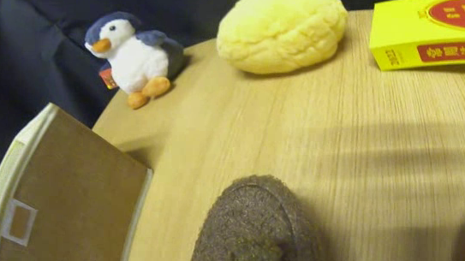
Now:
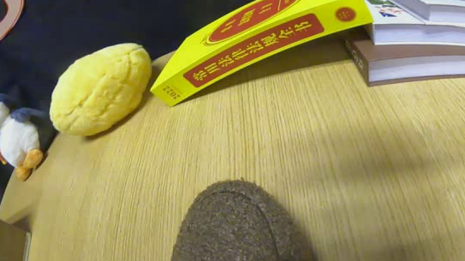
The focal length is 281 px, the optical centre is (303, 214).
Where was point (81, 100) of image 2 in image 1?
[277, 32]
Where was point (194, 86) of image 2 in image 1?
[421, 60]
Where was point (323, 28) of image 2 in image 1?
out of view
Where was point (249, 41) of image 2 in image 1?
out of view
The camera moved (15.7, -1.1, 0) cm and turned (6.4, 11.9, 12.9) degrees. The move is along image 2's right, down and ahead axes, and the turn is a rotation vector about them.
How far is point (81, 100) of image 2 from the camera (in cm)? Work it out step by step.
Same point in image 1: (277, 32)
Lens distortion: too large to triangulate
Estimated depth ≈ 24.5 cm
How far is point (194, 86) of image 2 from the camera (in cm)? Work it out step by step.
Same point in image 1: (421, 60)
Lens distortion: too large to triangulate
Estimated depth ≈ 27.3 cm
